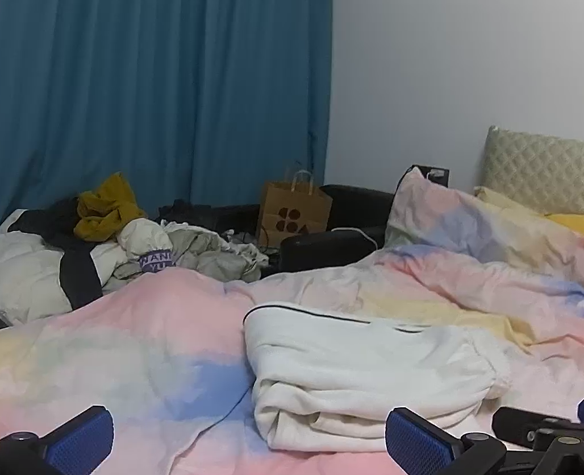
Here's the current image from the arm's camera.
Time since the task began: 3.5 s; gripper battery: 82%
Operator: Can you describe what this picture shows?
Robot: A bedroom with a folded white cloth item on pastel bedding, a pile of clothes and a brown bag behind it, blue curtains, and gripper fingers at the bottom edge.
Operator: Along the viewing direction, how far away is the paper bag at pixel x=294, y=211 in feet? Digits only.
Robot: 6.2
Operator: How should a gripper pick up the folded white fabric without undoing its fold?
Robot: Grip all the layers together and lift slowly
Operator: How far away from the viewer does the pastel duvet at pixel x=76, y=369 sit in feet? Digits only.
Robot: 1.7
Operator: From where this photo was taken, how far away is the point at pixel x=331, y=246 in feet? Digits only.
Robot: 4.7
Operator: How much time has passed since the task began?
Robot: 3.5 seconds have passed since the task began.
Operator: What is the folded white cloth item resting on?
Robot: the multicoloured bedding
